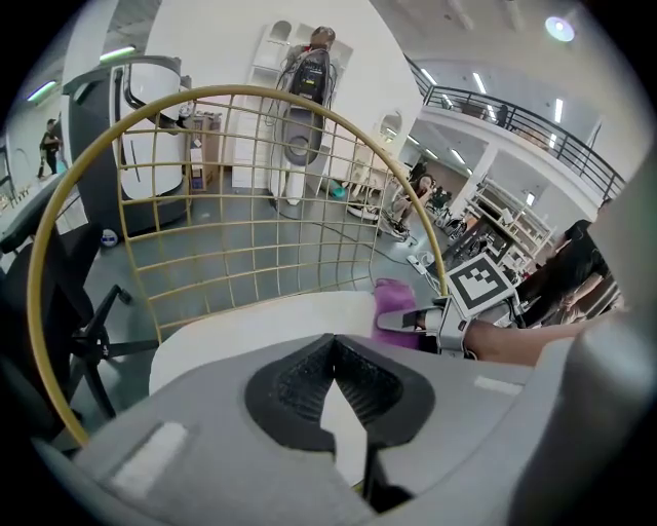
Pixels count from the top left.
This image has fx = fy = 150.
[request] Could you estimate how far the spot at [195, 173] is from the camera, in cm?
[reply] I'd estimate 100.2 centimetres.
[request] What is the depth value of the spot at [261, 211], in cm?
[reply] 121.8 centimetres.
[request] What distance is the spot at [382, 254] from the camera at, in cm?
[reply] 135.1 centimetres from the camera.
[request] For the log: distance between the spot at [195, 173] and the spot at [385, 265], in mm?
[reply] Approximately 1841 millimetres.
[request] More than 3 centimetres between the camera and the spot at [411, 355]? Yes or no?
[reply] Yes.
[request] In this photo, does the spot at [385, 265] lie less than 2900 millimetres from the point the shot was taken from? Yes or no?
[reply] Yes.
